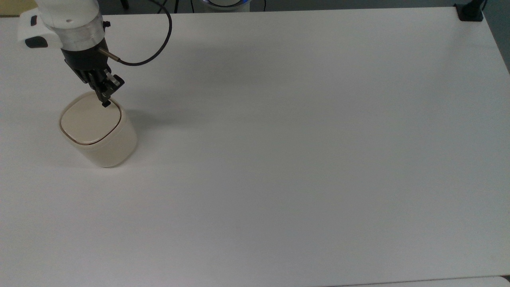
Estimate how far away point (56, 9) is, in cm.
50.5
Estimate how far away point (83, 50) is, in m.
0.592
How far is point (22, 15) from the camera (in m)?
0.562
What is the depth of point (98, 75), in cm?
65.4
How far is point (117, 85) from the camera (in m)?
0.664
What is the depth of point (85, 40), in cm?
56.2
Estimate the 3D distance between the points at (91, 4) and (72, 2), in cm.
3.7
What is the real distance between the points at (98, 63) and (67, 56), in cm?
4.8
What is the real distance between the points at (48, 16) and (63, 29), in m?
0.024
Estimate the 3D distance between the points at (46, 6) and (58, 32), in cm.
4.7
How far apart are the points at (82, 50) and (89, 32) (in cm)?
4.8
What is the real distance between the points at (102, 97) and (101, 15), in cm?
20.6
